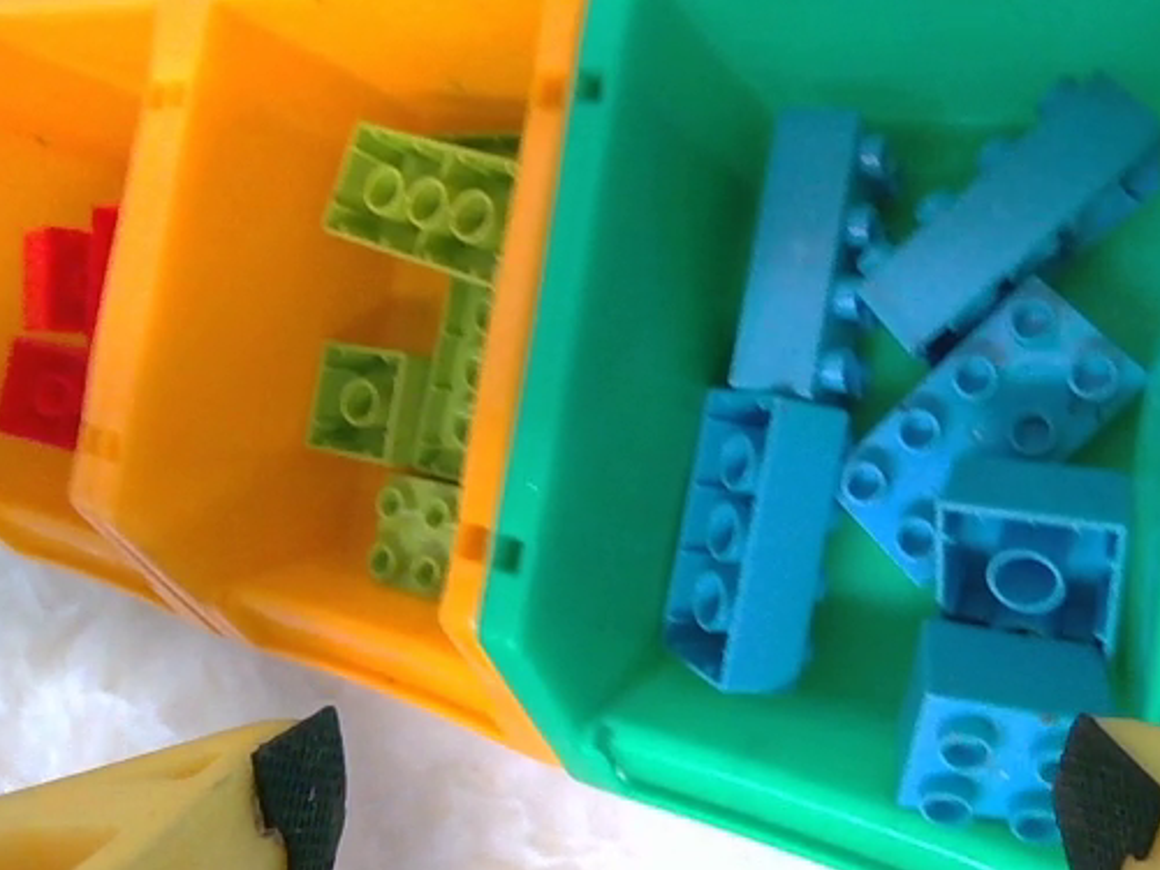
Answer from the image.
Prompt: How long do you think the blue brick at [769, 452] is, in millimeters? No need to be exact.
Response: It's about 63 mm long.

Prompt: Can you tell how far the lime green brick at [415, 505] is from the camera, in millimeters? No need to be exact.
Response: Roughly 252 mm from the viewpoint.

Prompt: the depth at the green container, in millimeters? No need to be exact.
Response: About 170 mm from the camera.

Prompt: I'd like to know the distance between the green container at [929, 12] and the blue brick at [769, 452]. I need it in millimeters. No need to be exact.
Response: ~91 mm

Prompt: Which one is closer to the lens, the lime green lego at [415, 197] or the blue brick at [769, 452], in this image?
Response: The blue brick sits closer.

